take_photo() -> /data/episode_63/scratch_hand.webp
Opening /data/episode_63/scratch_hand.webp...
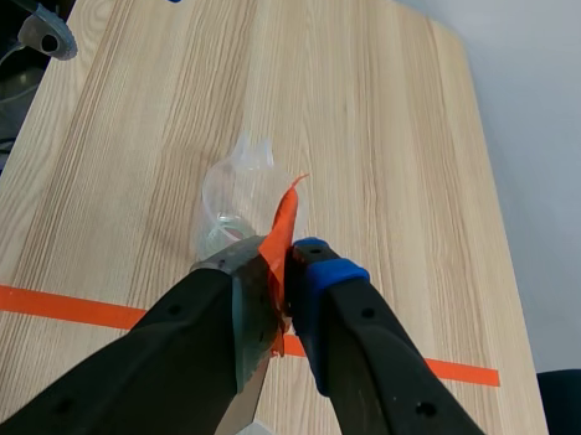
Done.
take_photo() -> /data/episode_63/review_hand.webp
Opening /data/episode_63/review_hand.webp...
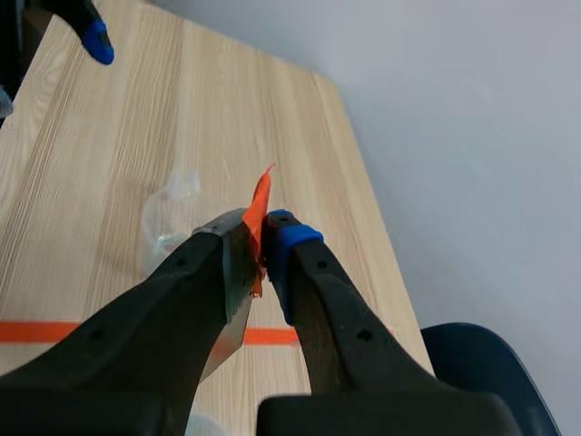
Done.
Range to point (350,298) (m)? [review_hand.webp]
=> 0.075
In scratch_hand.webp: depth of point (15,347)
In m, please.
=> 0.376
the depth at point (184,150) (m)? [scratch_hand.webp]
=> 0.532
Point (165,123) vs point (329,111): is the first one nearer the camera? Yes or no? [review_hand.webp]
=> Yes
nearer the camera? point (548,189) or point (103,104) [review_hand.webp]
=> point (103,104)
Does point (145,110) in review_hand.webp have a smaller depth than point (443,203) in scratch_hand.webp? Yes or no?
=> Yes
